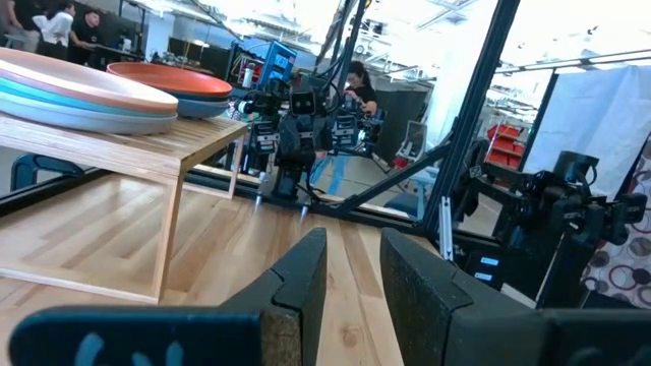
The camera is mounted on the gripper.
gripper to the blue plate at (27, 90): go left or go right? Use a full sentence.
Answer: In the photo, the blue plate at (27, 90) is found to the left of the gripper.
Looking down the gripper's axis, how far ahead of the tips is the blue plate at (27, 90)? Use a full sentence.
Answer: The gripper's remaining advance to be level with the blue plate at (27, 90) is 7.9 inches.
